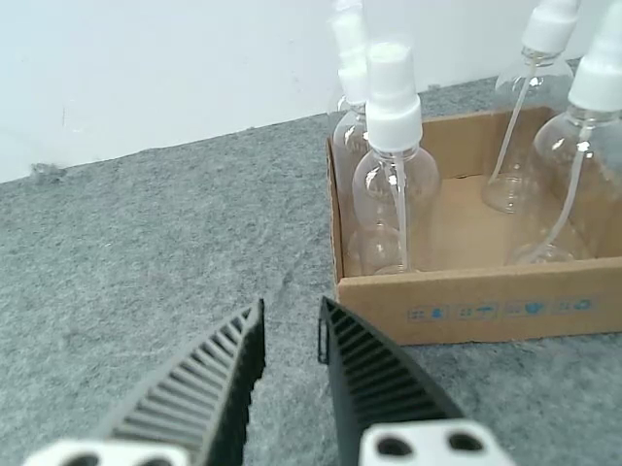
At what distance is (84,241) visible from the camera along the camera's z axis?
40.0 centimetres

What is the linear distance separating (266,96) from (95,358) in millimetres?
323

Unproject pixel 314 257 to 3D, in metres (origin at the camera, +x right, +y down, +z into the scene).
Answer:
(0.004, 0.017, 0.339)

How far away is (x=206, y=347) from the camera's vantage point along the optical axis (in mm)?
105

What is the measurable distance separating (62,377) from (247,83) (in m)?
0.334

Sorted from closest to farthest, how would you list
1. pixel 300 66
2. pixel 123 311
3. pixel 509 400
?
pixel 509 400 < pixel 123 311 < pixel 300 66

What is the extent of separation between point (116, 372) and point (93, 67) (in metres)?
0.313

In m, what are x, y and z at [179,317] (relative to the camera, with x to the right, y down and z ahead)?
(-0.096, 0.061, 0.325)

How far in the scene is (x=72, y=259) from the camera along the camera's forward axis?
0.384m

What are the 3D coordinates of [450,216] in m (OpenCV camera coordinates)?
(0.114, -0.015, 0.355)

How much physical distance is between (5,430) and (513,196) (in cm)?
39.2

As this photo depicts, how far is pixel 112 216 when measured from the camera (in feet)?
1.380

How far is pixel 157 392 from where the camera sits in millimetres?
90

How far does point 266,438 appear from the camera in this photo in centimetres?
25.0

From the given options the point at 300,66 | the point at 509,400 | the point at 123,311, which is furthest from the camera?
the point at 300,66

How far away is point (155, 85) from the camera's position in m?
0.467

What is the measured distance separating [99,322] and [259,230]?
0.141 meters

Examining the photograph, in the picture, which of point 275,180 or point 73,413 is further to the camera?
point 275,180

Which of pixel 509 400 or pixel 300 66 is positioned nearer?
pixel 509 400

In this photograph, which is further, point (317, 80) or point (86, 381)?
point (317, 80)

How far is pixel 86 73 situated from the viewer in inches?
17.61

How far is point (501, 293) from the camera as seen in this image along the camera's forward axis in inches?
9.10

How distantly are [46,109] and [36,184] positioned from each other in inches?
3.25
